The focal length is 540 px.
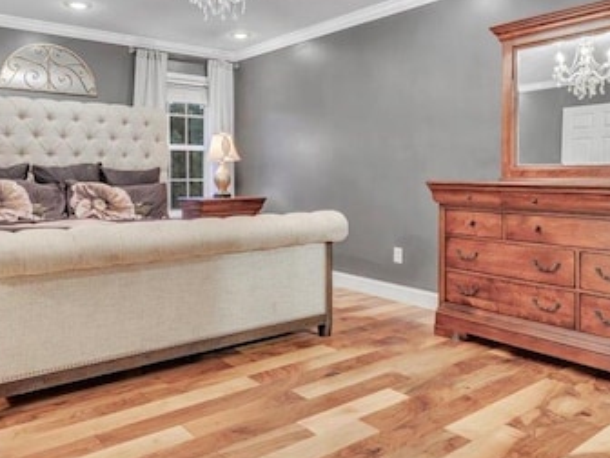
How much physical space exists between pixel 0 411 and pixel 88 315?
1.69 ft

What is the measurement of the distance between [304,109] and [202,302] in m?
2.86

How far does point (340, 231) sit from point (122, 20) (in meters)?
2.80

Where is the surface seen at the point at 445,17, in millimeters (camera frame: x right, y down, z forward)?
(1016, -1562, 3985)

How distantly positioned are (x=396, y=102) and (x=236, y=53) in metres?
2.24

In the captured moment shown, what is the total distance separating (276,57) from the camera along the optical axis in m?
5.41

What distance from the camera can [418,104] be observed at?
4.20 meters

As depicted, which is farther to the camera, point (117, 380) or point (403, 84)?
point (403, 84)

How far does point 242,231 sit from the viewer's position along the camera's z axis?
286cm

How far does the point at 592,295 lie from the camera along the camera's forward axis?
298 cm

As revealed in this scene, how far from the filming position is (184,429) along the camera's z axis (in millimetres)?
2166

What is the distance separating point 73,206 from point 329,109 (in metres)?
2.39

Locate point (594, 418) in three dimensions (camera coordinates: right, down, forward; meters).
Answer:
(1.17, 0.76, 2.51)

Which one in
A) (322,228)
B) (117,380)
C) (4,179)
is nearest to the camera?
(117,380)

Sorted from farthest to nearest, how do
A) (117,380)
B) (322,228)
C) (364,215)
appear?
(364,215), (322,228), (117,380)

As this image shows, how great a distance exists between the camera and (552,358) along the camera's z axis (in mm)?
3252

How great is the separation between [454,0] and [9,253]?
341 centimetres

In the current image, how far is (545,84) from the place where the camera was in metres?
3.54

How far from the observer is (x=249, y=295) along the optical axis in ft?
9.96

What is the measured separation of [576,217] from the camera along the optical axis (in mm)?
3007

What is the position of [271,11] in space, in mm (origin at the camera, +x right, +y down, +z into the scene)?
(-287, -1836, 4389)

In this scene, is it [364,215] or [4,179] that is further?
[364,215]
